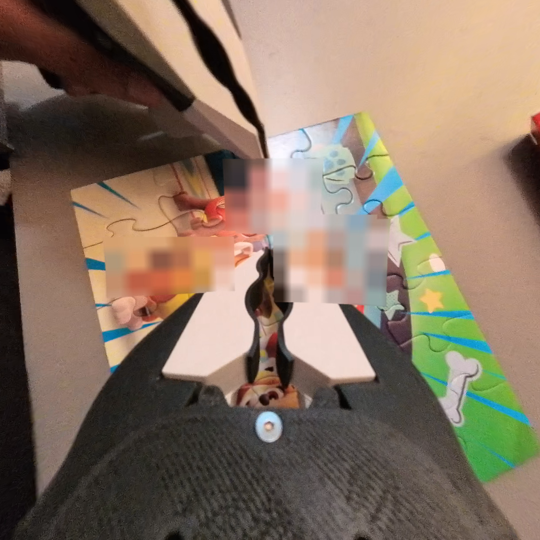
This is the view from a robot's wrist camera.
Q: Would the puzzle at (456,336) be more than 11cm from the camera in this shot? (yes/no)
A: Yes
Q: camera to the spot at (50,144) distance pls
A: About 16.5cm from the camera.
Q: Let me know the depth of the spot at (51,368).
A: 13.6cm, roughly.
Q: Say the depth of the spot at (76,147).
A: Somewhere near 16.5cm.
Q: From where this photo was taken, how far away is the spot at (119,77)?
A: Roughly 11.3cm from the viewpoint.
Q: The spot at (37,230) and the spot at (5,375): which is further from the camera?
A: The spot at (37,230) is further.
Q: Need depth of the spot at (9,109) from the camera.
A: About 16.8cm from the camera.
